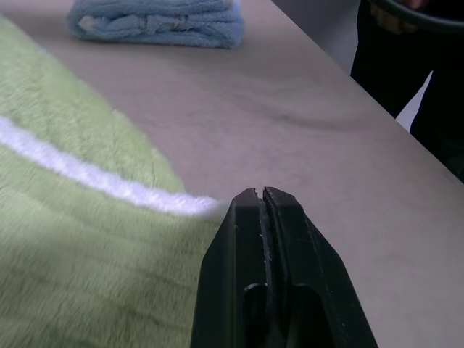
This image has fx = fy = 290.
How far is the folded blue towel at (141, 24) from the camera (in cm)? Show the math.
Real size ≈ 15.4 cm
Opposite edges: (67, 24), (243, 24)
Size in pixels = 243 - 67 = 176 px
Depth = focal length · real size / size in pixels = 290 · 15.4 / 176 = 25.4 cm
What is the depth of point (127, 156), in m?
0.120
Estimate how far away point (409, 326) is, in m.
0.101
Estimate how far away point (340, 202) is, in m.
0.142
